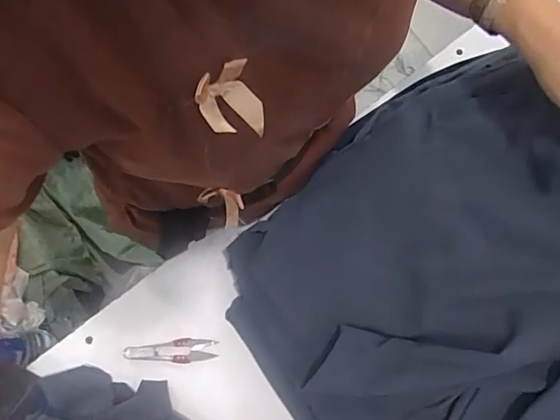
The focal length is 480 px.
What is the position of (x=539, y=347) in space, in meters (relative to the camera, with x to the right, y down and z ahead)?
(0.229, 0.121, 0.421)

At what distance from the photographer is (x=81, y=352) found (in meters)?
0.539

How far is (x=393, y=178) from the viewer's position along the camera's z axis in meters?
0.484

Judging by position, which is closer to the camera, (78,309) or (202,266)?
(202,266)

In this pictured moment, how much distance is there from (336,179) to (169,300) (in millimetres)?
238

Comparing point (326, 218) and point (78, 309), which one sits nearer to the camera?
point (326, 218)

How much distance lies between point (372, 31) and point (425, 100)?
21.8 cm

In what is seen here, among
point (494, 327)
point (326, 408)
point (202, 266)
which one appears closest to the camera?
point (494, 327)

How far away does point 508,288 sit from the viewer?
17.44 inches

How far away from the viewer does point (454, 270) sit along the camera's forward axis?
0.457 metres

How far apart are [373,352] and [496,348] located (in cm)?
11.1

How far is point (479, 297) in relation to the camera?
1.478ft

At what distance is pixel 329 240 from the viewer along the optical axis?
19.35 inches

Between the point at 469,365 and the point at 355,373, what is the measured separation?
0.107m

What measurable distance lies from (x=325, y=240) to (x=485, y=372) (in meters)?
0.192

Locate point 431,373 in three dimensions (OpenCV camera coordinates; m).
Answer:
(0.145, 0.156, 0.457)

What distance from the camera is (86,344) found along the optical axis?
0.541 metres

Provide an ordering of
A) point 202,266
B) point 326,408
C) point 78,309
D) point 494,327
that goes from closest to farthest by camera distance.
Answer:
point 494,327 → point 326,408 → point 202,266 → point 78,309

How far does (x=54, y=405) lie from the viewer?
47.6cm

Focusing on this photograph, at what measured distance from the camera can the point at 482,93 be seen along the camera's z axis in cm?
47.2

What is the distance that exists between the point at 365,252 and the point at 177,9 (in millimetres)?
331

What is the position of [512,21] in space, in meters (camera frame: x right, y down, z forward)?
(0.185, -0.149, 0.379)

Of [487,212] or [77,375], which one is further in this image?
[77,375]
